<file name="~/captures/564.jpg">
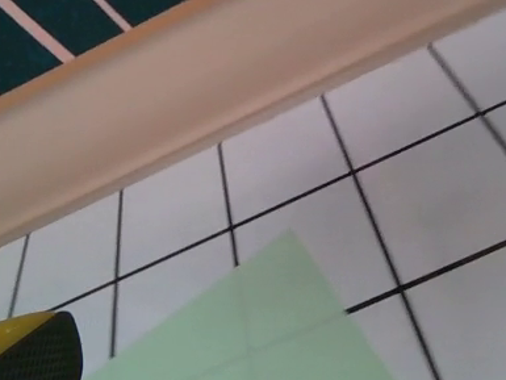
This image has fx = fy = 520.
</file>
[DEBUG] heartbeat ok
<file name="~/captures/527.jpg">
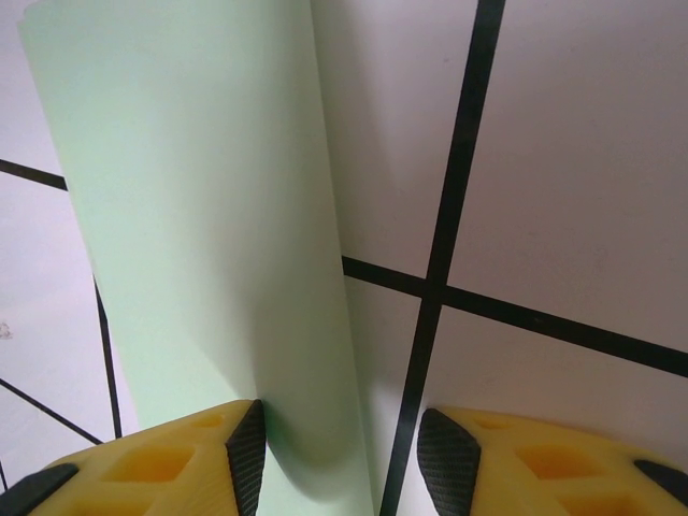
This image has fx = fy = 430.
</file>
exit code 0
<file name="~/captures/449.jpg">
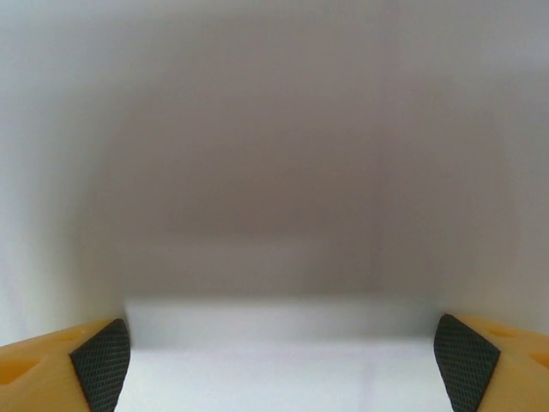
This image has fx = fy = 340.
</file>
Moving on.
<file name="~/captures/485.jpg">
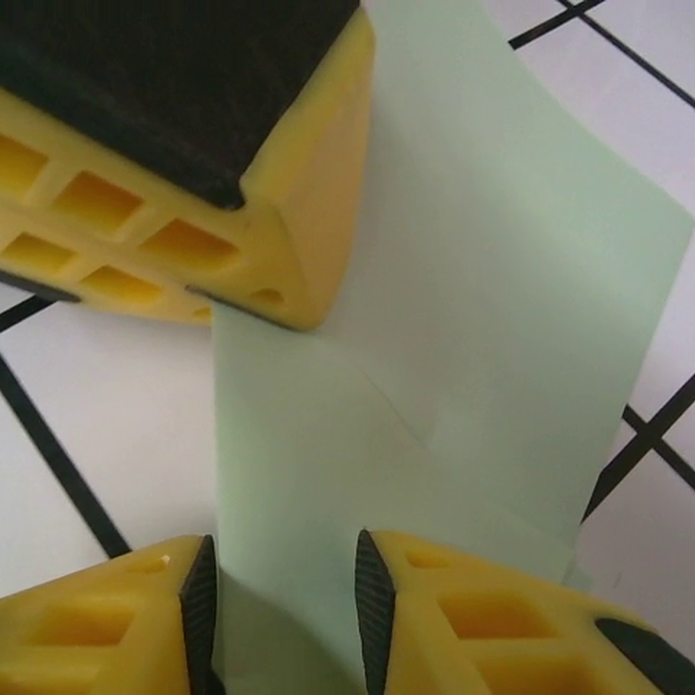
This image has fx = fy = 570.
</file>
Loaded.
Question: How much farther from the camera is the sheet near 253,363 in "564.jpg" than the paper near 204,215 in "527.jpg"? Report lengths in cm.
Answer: 22 cm.

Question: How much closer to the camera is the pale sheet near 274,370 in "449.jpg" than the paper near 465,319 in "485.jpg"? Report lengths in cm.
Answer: 3 cm.

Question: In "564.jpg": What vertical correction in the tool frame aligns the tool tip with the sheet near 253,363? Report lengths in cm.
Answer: Down by 19 cm.

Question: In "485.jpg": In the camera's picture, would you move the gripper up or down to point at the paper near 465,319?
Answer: Up.

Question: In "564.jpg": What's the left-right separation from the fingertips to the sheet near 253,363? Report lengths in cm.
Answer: Left by 4 cm.

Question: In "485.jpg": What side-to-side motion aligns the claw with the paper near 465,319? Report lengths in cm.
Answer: Right by 4 cm.

